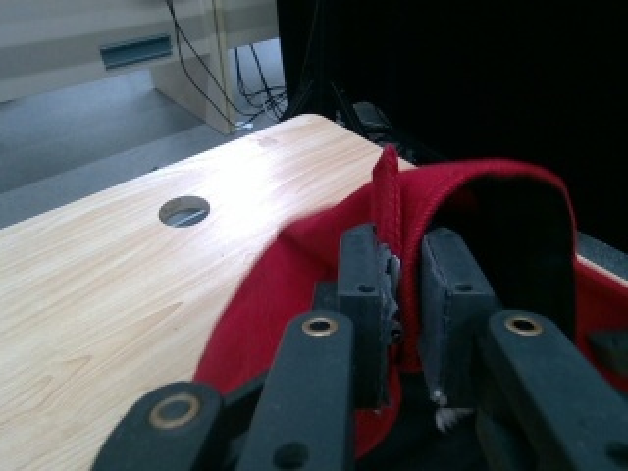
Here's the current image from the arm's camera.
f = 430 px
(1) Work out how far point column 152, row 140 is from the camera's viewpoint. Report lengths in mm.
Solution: About 1628 mm from the camera.
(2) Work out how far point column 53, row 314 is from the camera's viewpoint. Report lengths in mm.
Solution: About 349 mm from the camera.
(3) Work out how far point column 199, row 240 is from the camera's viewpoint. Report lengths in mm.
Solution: About 412 mm from the camera.
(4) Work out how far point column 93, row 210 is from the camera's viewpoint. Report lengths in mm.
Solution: About 442 mm from the camera.
